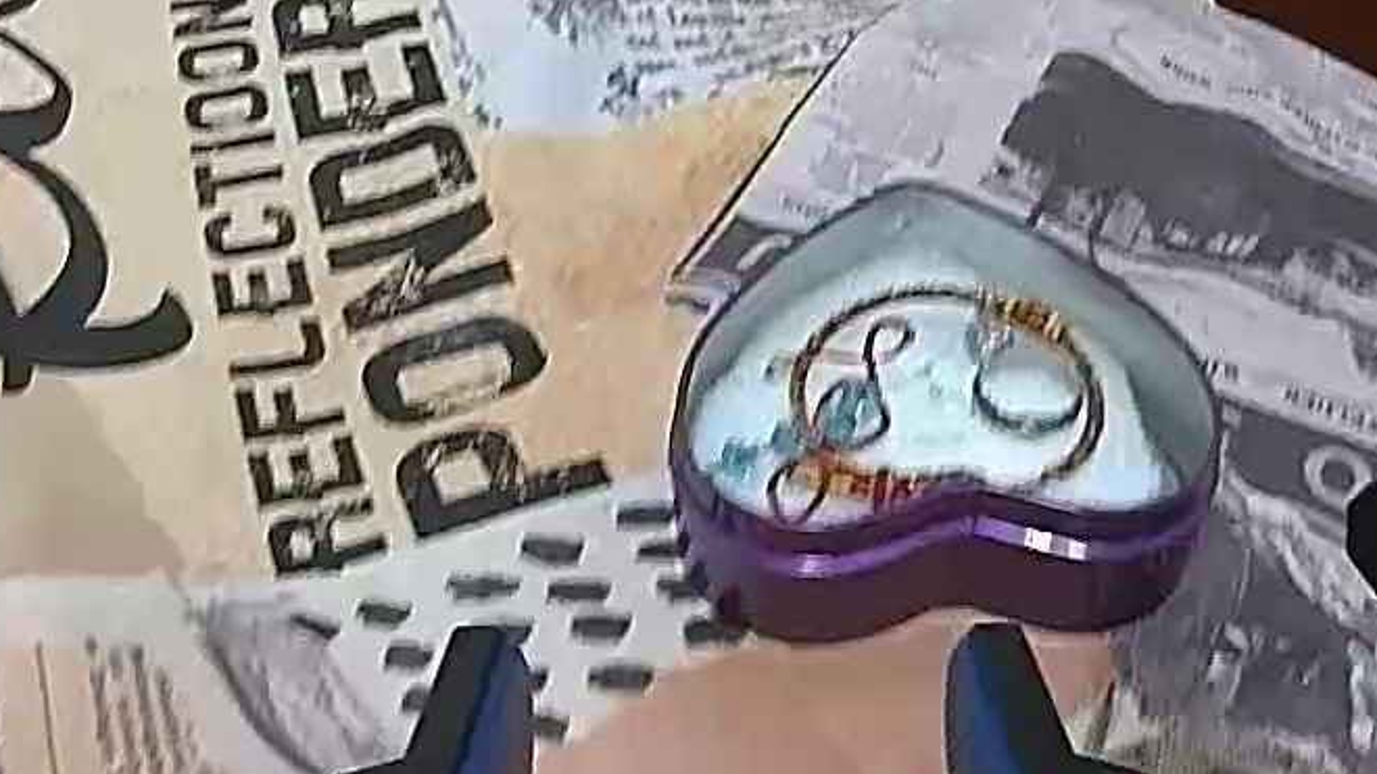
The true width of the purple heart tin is 10 cm.
